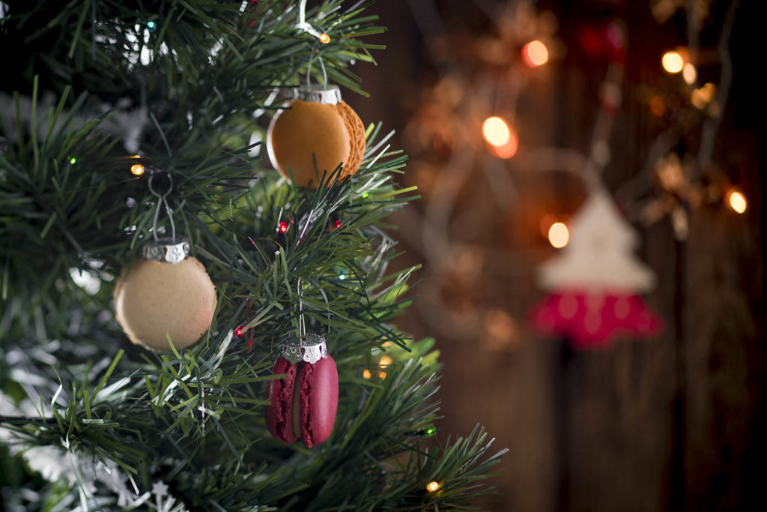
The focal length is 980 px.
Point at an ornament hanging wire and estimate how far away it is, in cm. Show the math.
Location: (162, 203)
Endpoints: (159, 172), (159, 241)
Size in pixels = 241 - 172 = 69 px
Actual size: about 3.0 cm
Distance from the camera = focal length * actual size / size in pixels = 980 * 3.0 / 69 = 42.6 cm
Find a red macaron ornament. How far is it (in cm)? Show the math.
Location: (302, 391)
Endpoints: (306, 447), (309, 333)
Size in pixels = sqrt((309 - 306)^2 + (447 - 333)^2) = 114 px
Actual size: about 4.7 cm
Distance from the camera = focal length * actual size / size in pixels = 980 * 4.7 / 114 = 40.4 cm
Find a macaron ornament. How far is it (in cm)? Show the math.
Location: (165, 293)
Endpoints: (163, 350), (171, 183)
Size in pixels = sqrt((171 - 163)^2 + (350 - 183)^2) = 167 px
Actual size: about 7.0 cm
Distance from the camera = focal length * actual size / size in pixels = 980 * 7.0 / 167 = 41.1 cm
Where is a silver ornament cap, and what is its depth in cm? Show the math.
Location: (318, 94)
Endpoints: (293, 92), (340, 95)
Size in pixels = sqrt((340 - 293)^2 + (95 - 92)^2) = 47 px
Actual size: about 2.1 cm
Distance from the camera = focal length * actual size / size in pixels = 980 * 2.1 / 47 = 43.8 cm
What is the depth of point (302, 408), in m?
0.403
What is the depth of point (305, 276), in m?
0.410
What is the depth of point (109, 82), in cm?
48.1
